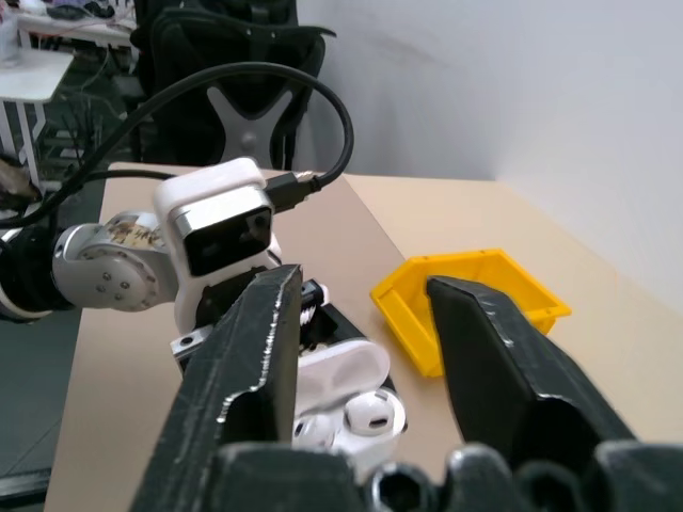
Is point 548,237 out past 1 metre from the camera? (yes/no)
no
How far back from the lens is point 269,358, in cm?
6.1
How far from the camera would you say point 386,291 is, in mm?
446
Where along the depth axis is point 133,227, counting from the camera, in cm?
26.6
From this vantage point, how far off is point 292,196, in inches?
9.0
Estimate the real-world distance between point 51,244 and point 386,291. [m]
0.298
